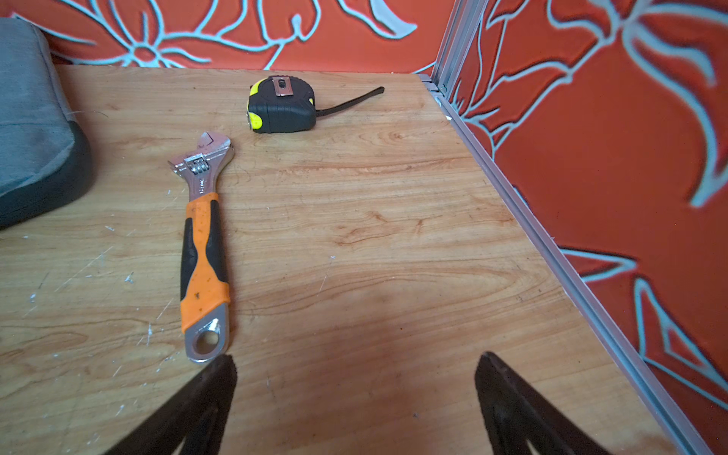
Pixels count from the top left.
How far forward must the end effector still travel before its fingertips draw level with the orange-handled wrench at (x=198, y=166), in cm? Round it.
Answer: 17 centimeters
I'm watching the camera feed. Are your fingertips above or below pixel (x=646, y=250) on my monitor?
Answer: Below
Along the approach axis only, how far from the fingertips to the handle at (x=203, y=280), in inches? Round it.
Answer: 3 inches
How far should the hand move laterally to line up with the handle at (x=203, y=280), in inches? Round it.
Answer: 4 inches to the left
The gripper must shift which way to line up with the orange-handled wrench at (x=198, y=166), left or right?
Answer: Left
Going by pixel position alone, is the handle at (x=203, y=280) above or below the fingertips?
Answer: Above
